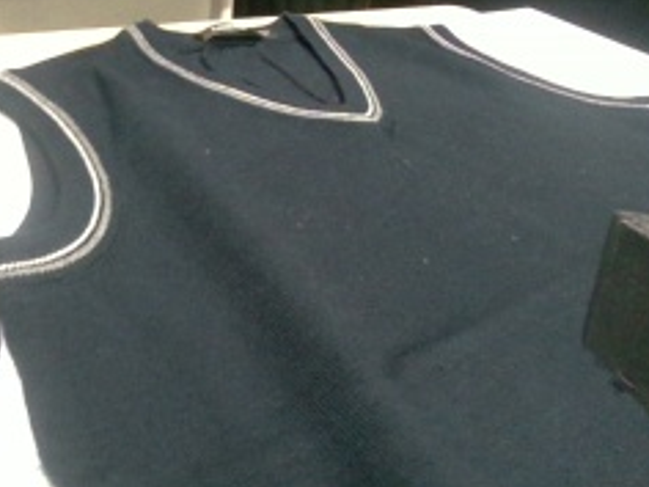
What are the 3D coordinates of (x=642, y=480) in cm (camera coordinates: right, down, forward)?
(9.5, 7.1, 18.6)

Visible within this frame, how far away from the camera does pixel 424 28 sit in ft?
1.82

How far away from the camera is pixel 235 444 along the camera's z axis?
16.5 centimetres

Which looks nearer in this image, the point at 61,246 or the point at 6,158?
the point at 61,246

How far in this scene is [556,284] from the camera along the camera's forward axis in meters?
0.26

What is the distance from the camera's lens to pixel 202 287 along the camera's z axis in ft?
0.70

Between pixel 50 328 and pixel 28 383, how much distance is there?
2.1 cm

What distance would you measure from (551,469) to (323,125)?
0.23 meters

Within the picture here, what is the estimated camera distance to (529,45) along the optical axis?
0.60 metres

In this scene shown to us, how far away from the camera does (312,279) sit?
231mm

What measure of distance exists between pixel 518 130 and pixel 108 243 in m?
0.27

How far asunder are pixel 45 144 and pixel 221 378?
0.580ft

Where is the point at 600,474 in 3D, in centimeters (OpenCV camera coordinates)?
(8.2, 6.9, 18.4)

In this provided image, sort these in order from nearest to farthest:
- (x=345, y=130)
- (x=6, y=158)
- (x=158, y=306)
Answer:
(x=158, y=306)
(x=6, y=158)
(x=345, y=130)

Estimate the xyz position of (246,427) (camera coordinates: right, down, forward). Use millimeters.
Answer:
(-23, 54, 170)

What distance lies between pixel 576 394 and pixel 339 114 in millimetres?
221

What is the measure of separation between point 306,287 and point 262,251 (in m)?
0.03

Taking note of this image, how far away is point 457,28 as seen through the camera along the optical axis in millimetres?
603

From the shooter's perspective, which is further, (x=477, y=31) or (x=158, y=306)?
(x=477, y=31)

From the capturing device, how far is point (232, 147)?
311 mm

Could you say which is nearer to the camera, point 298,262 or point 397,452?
point 397,452

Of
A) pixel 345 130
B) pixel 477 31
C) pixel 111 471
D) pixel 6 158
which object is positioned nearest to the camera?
pixel 111 471

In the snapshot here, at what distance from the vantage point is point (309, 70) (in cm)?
43.3
